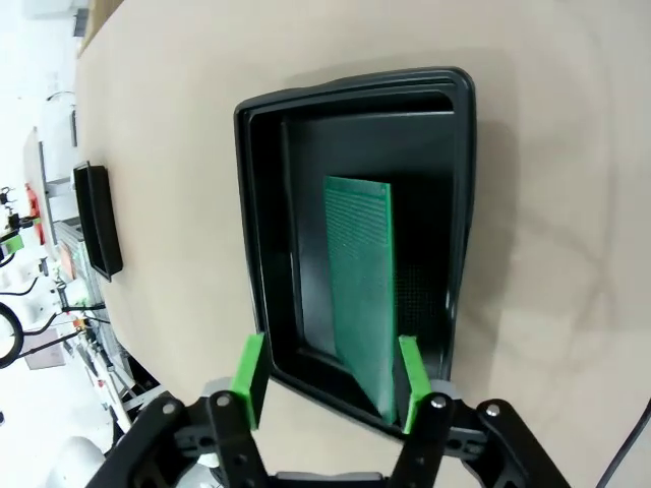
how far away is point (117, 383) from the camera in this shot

1.813 m

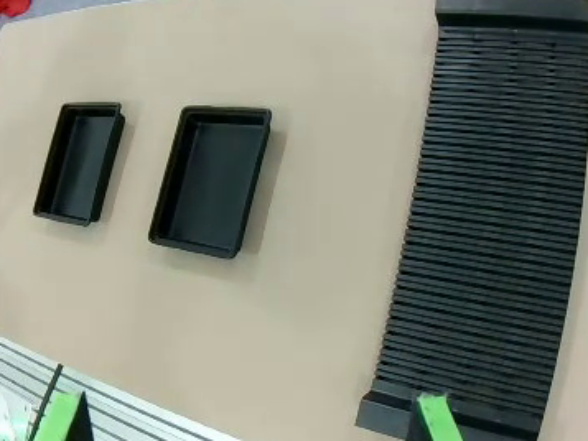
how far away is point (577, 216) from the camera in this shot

0.538 m

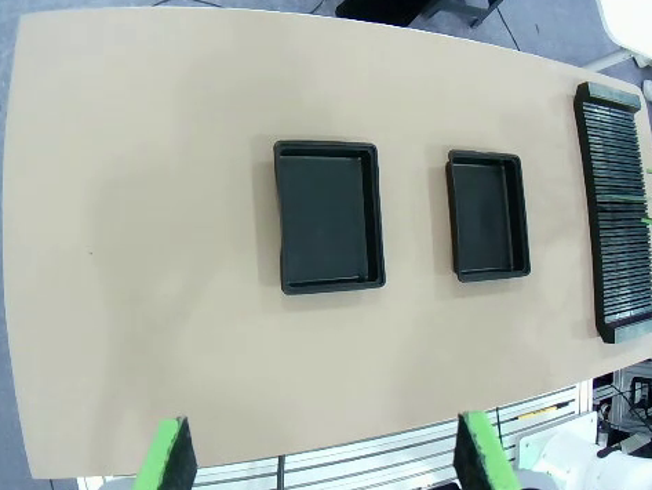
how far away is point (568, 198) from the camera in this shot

0.809 m

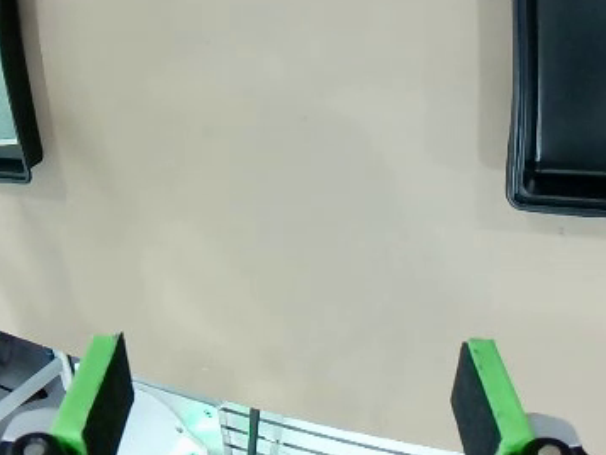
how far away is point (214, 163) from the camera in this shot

0.415 m

